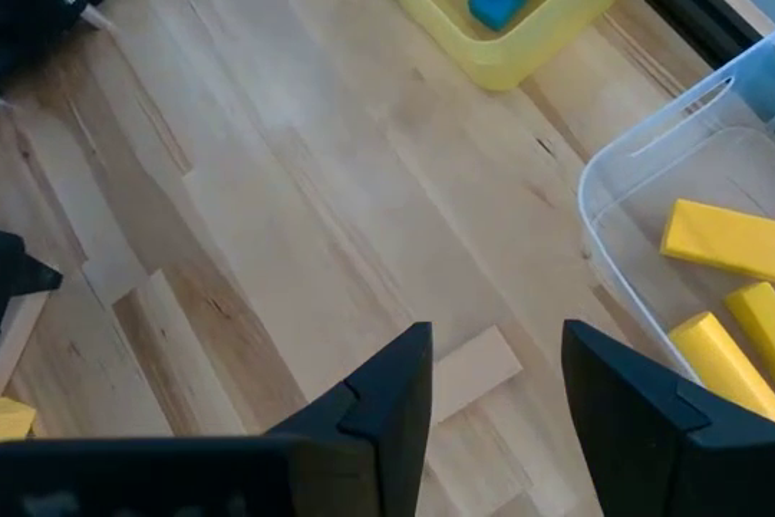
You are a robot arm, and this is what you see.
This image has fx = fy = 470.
Placing a thin print of this photo face down on a lightbox and looking down through the paper, which side would the yellow bar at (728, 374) appear on: right or left? left
Suppose the yellow bar stays put and the gripper edges left from the camera's view. Does the gap between them shrink? no
